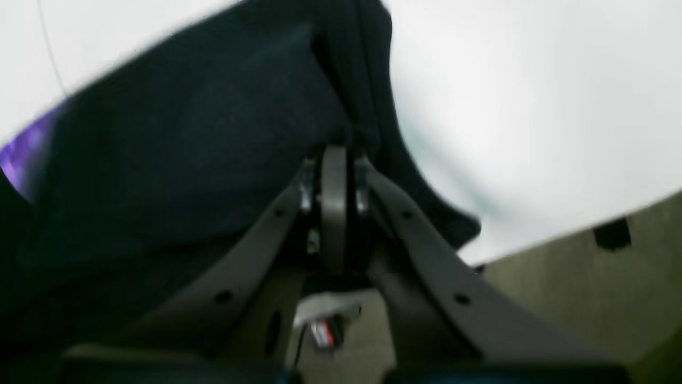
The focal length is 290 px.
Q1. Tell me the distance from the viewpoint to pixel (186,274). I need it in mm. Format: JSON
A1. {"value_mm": 180}

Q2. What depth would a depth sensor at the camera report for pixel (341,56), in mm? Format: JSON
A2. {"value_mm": 154}

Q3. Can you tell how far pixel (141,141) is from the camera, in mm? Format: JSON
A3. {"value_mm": 170}

